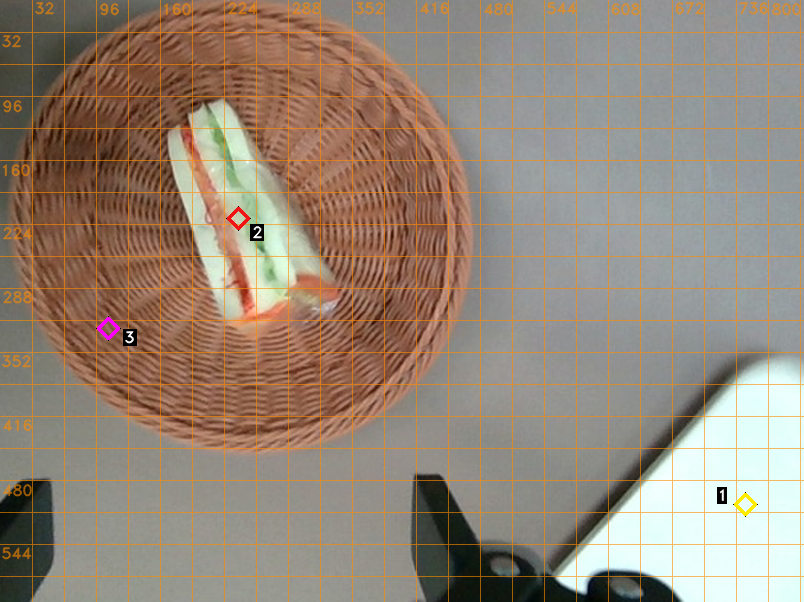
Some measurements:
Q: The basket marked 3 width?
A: 0.290 metres
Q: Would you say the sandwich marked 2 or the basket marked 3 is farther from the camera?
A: The basket
